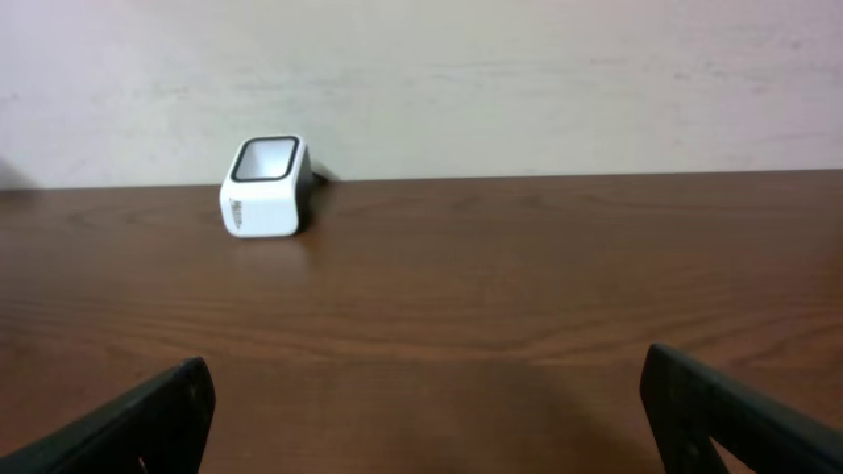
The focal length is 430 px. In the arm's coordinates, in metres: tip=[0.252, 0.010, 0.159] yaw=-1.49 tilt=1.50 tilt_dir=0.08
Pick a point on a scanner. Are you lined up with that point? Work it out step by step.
Scanner: pixel (265, 187)
Going straight down, the gripper lands: below the image
Offset right in the image: about -0.180 m
Offset up in the image: about 0.379 m
Image right, in the arm's axes = (cos(yaw), sin(yaw)) = (cos(-1.49), sin(-1.49)) = (0.081, -0.997)
Image up, in the arm's axes = (-sin(yaw), cos(yaw)) = (0.997, 0.081)
Move = offset right * image right + offset up * image up = -0.180 * (0.081, -0.997) + 0.379 * (0.997, 0.081) = (0.363, 0.210) m
Target = tip + move = (0.252, 0.010) + (0.363, 0.210) = (0.615, 0.220) m
Length of the move = sqrt(0.363^2 + 0.210^2) = 0.419 m
Lined up (within 0.02 m)? 0.419 >= 0.02, so no
